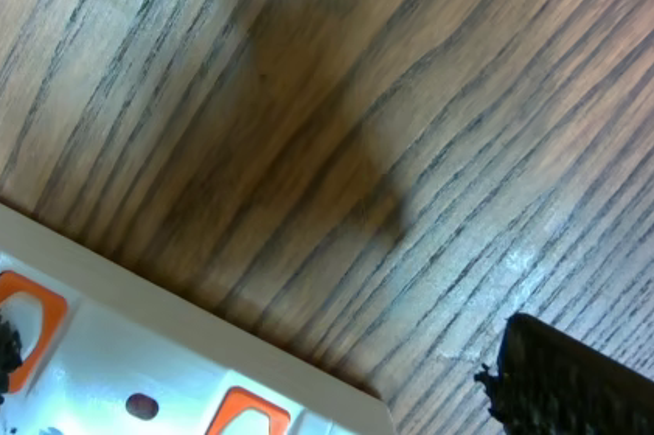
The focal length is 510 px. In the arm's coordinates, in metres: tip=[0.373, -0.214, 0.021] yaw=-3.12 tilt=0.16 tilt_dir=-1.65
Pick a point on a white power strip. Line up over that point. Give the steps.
White power strip: at (140, 365)
Spot straight below the gripper: (255, 265)
Offset right in the image ≈ -0.024 m
Offset up in the image ≈ -0.011 m
Image right, in the arm's axes = (cos(yaw), sin(yaw)) = (cos(-3.12), sin(-3.12)) = (-1.000, -0.022)
Image up, in the arm's axes = (-sin(yaw), cos(yaw)) = (0.022, -1.000)
Move = offset right × image right + offset up × image up = -0.024 × (-1.000, -0.022) + (-0.011) × (0.022, -1.000) = (0.024, 0.012) m
Target = tip + move = (0.373, -0.214) + (0.024, 0.012) = (0.397, -0.202) m
Distance to move = √(0.024² + 0.012²) = 0.027 m
Lined up before the move (within 0.02 m)? 0.027 ≥ 0.02, so no
